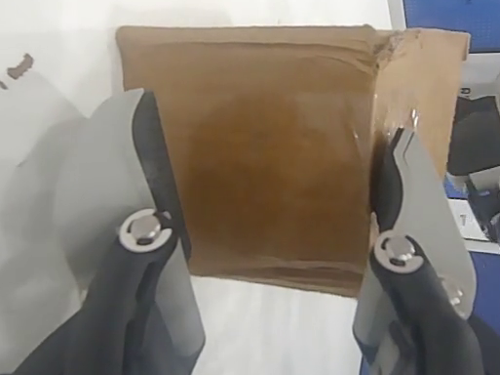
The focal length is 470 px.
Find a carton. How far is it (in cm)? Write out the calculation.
Location: (256, 173)
Opposite edges: (292, 26), (292, 288)
Size in the image = 288 - 26 = 262 px
True size ≈ 7.1 cm
Distance from the camera = focal length · true size / size in the image = 470 · 7.1 / 262 = 12.7 cm
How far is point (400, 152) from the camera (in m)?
0.12
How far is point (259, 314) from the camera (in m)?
0.26
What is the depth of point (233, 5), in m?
0.21
